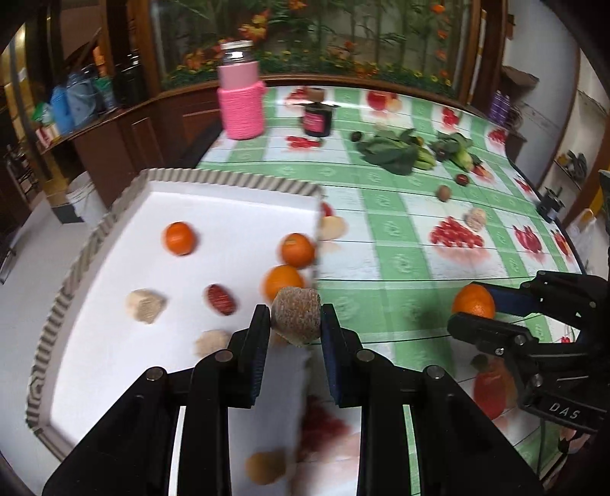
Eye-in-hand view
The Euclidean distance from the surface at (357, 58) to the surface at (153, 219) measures 127 cm.
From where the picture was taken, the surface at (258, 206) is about 26 cm away.
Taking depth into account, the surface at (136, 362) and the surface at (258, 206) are 20 cm apart.
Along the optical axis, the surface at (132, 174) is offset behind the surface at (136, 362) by 96 cm.
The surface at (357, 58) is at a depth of 90 cm.
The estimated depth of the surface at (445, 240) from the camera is 24 cm.
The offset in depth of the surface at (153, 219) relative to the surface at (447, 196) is -4 cm.
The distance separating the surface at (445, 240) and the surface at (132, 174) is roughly 150 cm.
